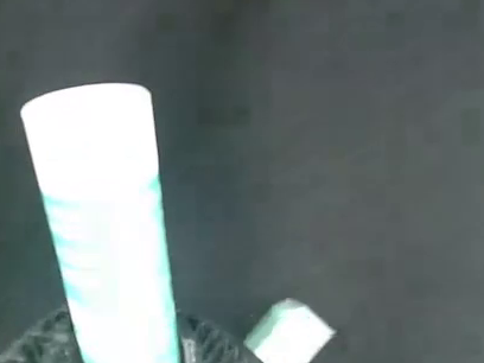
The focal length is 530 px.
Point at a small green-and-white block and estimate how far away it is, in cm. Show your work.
Pixel: (288, 336)
Opposite edges: (263, 315), (312, 359)
Size in the image = √((312 - 263)² + (359 - 315)²) = 66 px
Physical size ≈ 2.4 cm
Depth = focal length × physical size / size in the image = 530 × 2.4 / 66 = 19.3 cm
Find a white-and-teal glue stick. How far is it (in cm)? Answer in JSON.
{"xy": [108, 272], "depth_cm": 10.6}
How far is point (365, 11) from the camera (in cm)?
18.5
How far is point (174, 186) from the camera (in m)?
0.185
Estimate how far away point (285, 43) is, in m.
0.183
